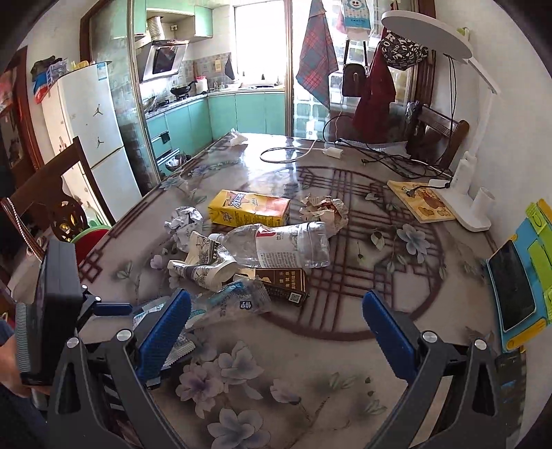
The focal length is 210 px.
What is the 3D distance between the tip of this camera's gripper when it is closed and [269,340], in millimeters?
127

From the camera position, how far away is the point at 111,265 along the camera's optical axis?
296 millimetres

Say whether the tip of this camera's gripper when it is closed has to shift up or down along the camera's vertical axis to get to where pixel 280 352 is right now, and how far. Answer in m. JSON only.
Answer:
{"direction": "down", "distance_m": 0.096}

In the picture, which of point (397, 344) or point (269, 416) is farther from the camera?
point (269, 416)

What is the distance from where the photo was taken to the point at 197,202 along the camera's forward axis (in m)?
0.422

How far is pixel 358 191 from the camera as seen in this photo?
0.444m

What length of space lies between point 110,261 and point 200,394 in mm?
290

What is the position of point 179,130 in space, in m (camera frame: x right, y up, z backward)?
(-1.139, 1.204, -2.088)

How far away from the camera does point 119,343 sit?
0.183 ft

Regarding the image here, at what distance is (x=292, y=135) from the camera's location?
118.6 centimetres

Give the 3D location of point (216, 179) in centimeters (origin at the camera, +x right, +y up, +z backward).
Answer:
(-14.7, 12.9, -48.9)

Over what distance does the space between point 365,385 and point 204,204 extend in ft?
1.349

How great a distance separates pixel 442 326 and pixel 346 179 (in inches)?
15.17

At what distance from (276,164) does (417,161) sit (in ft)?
1.634

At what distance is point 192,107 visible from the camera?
2.164 m

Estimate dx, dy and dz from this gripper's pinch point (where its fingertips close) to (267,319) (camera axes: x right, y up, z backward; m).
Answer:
(-0.012, -0.068, -0.112)

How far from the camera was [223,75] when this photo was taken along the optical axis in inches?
99.33

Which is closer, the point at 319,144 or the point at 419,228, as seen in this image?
the point at 419,228

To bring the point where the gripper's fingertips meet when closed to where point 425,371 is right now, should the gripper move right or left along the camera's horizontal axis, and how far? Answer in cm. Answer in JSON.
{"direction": "right", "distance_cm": 4.7}

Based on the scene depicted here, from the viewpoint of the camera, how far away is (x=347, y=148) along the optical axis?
634 mm

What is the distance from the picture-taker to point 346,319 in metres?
0.237

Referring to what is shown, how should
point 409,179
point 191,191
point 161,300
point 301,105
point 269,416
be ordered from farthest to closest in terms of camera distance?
point 301,105 > point 409,179 > point 191,191 > point 161,300 > point 269,416

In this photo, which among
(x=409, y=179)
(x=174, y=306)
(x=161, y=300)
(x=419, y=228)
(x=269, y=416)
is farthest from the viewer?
(x=409, y=179)

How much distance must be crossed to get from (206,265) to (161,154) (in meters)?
2.224

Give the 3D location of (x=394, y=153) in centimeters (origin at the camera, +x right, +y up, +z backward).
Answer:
(44.6, 30.2, -67.8)

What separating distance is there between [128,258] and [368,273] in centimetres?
40.0
